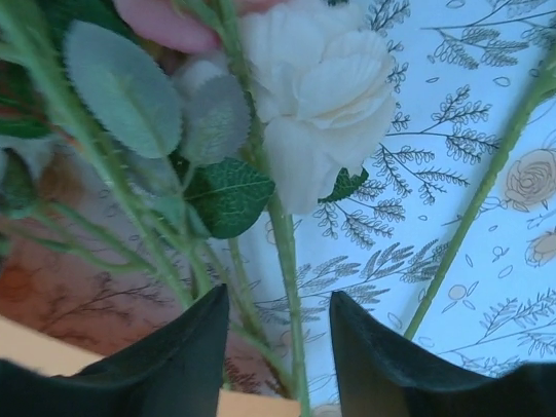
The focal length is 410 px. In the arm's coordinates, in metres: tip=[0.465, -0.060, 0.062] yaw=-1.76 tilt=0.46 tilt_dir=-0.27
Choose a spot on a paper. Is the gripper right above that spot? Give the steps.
Paper: pixel (523, 295)
Going straight down, the gripper lands at: (275, 253)
Offset right in the picture ≈ 0.131 m
Offset up in the picture ≈ -0.031 m
Picture right, in the arm's axes = (cos(yaw), sin(yaw)) = (cos(-1.76), sin(-1.76)) = (-0.188, -0.982)
Picture up, in the arm's axes = (-sin(yaw), cos(yaw)) = (0.982, -0.188)
Move = offset right · picture right + offset up · picture up = 0.131 · (-0.188, -0.982) + (-0.031) · (0.982, -0.188) = (-0.055, -0.123) m
Goal = tip + move = (0.465, -0.060) + (-0.055, -0.123) = (0.410, -0.183) m
Length of the move = √((-0.055)² + (-0.123)²) = 0.135 m
Lined up (within 0.02 m)? 0.135 ≥ 0.02, so no
